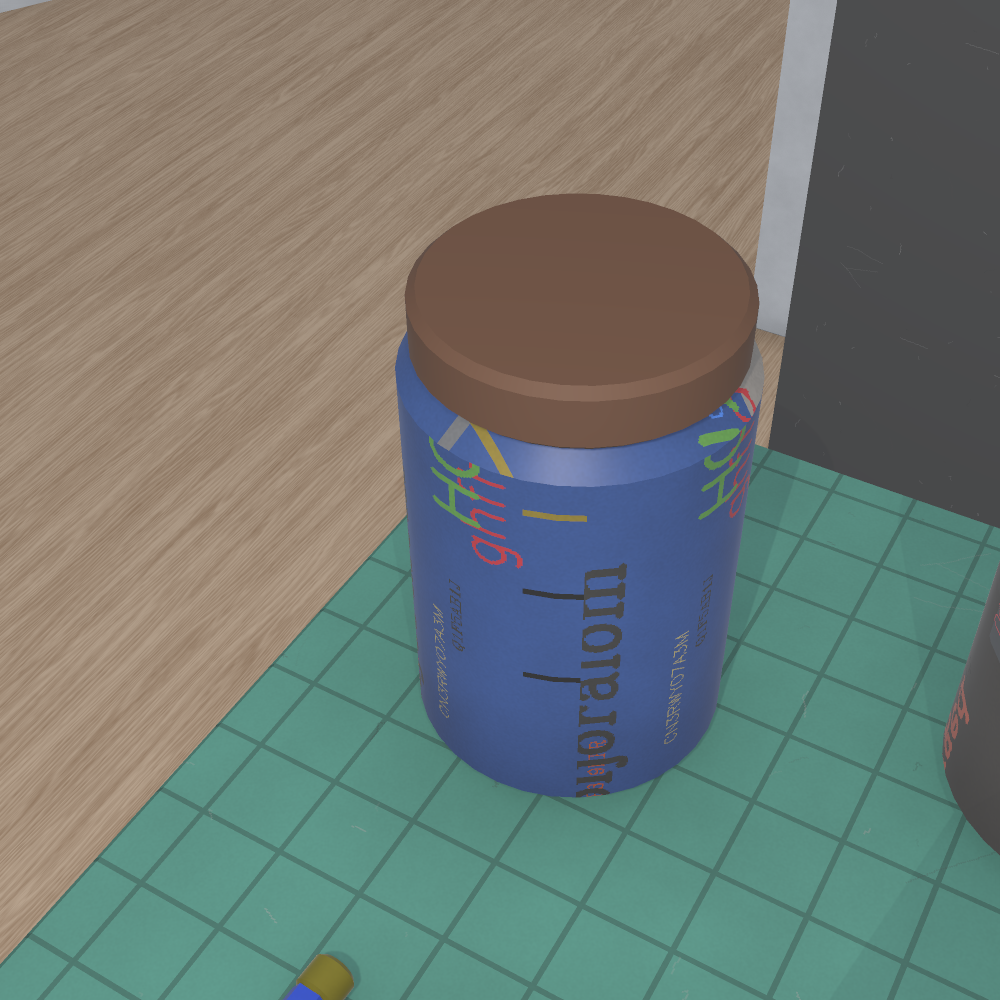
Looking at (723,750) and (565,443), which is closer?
(565,443)

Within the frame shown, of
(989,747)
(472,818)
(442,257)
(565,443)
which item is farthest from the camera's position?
(472,818)

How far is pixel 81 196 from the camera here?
219.9 centimetres

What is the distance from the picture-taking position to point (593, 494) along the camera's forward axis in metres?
0.266

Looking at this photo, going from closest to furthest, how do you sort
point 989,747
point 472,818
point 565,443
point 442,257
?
point 565,443 < point 442,257 < point 989,747 < point 472,818

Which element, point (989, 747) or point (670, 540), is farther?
point (989, 747)

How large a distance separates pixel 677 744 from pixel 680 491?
85mm

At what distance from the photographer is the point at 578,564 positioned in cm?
27.9

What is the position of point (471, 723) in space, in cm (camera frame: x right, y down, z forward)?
(-0.7, 5.1, 32.7)

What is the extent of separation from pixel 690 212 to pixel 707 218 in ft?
0.096

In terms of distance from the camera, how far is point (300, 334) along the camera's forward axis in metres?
1.931

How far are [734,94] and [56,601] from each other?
1.462 metres

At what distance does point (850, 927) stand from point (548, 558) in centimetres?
11.3

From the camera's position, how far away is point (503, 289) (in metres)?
0.277

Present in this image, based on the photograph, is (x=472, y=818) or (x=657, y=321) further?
(x=472, y=818)

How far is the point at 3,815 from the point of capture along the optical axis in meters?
1.371

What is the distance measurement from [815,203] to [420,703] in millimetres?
451

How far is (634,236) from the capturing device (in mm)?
290

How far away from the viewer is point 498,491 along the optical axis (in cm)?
27.1

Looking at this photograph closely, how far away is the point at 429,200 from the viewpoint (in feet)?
7.146

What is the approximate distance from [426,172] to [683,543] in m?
2.031

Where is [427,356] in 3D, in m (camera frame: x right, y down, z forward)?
(-0.014, -0.027, 0.269)

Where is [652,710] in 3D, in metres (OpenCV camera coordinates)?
(0.034, 0.047, 0.317)
